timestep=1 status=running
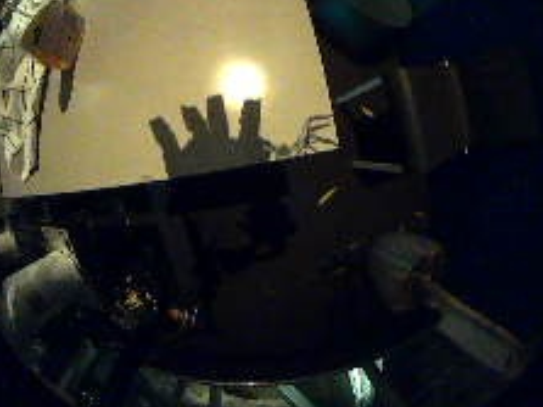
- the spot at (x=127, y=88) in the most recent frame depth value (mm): 149
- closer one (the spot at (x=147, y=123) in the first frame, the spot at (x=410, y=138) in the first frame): spot at (x=147, y=123) in the first frame
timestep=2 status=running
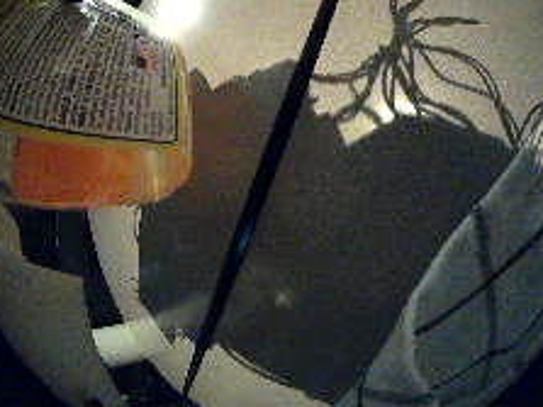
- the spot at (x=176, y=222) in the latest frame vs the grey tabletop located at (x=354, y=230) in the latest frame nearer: grey tabletop located at (x=354, y=230) in the latest frame
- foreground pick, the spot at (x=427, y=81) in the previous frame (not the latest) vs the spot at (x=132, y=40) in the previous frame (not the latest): spot at (x=132, y=40) in the previous frame (not the latest)
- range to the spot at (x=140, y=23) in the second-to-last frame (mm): 120
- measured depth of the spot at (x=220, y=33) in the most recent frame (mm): 80
